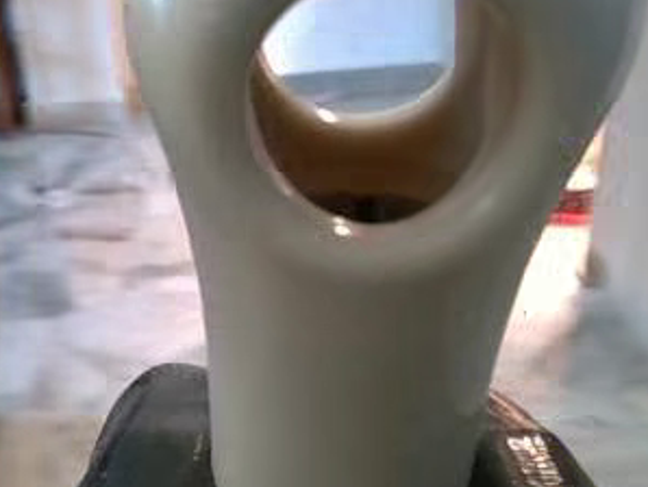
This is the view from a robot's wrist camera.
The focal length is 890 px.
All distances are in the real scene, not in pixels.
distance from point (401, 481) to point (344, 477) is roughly 0.4 centimeters
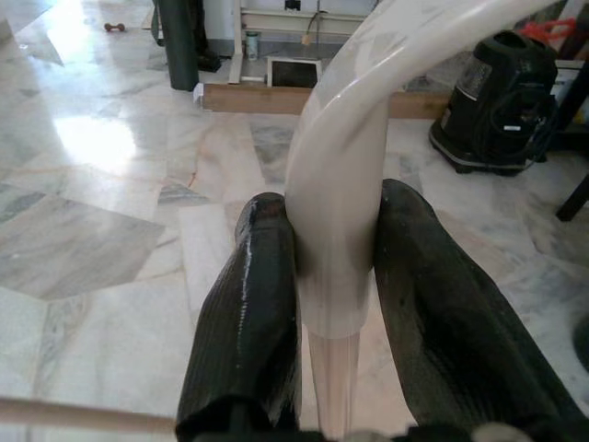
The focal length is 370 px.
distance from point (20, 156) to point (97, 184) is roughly 31.5 centimeters
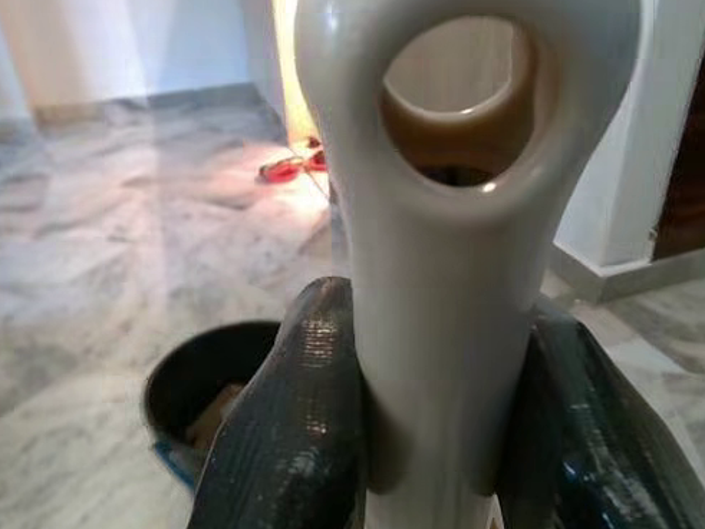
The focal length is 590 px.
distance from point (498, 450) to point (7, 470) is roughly 122.1 centimeters
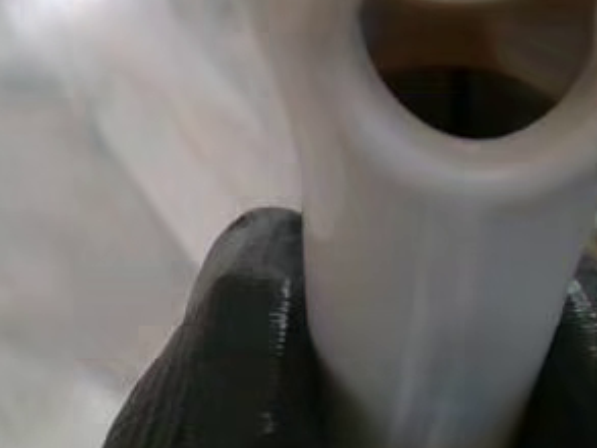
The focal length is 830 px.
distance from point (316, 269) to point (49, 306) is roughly 92.4 centimeters
